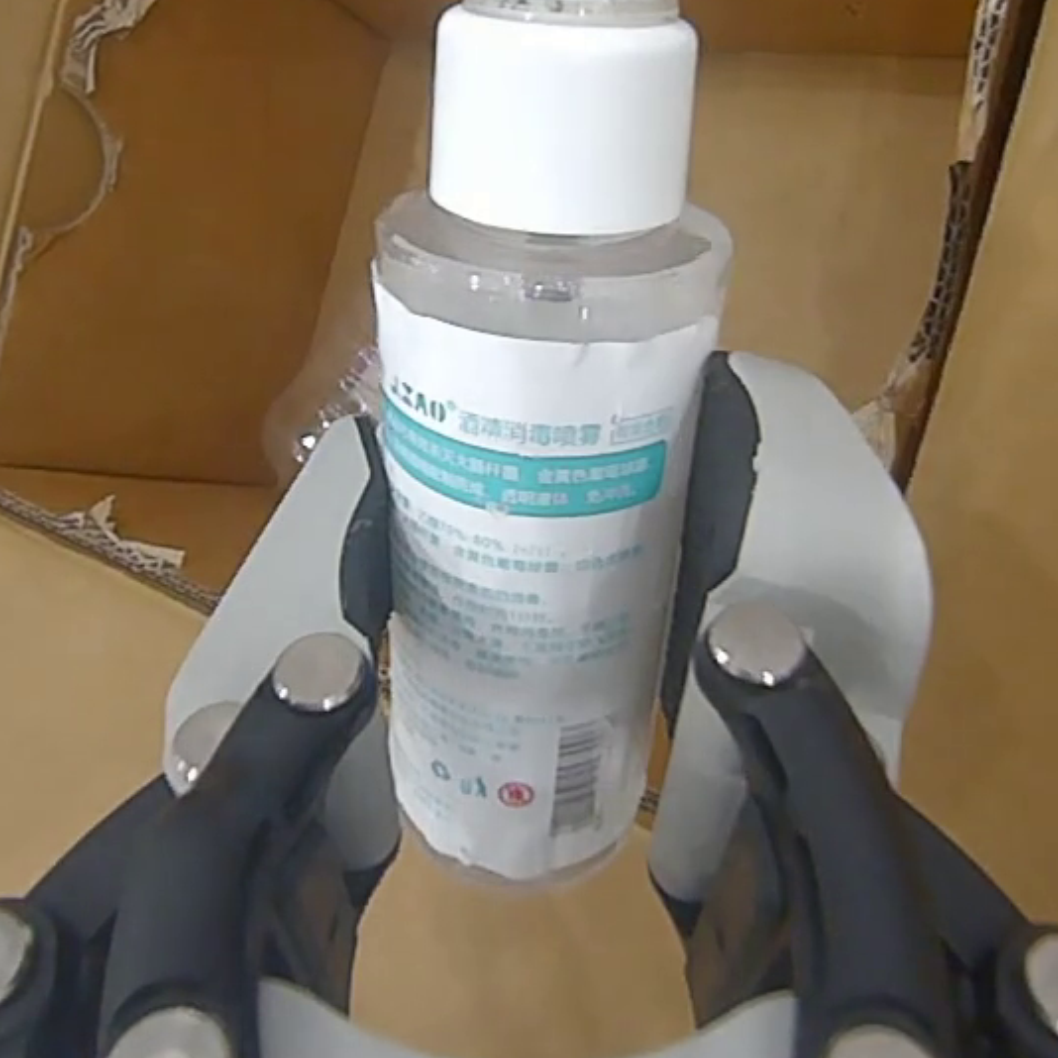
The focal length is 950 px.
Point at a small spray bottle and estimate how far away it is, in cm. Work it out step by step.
Location: (553, 278)
Endpoints: (379, 237), (721, 292)
Size in pixels = sqrt((721 - 379)^2 + (292 - 237)^2) = 346 px
True size ≈ 3.5 cm
Depth = focal length * true size / size in pixels = 950 * 3.5 / 346 = 9.6 cm
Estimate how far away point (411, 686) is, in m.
0.12
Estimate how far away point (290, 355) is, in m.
0.43
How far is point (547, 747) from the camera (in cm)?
11.6
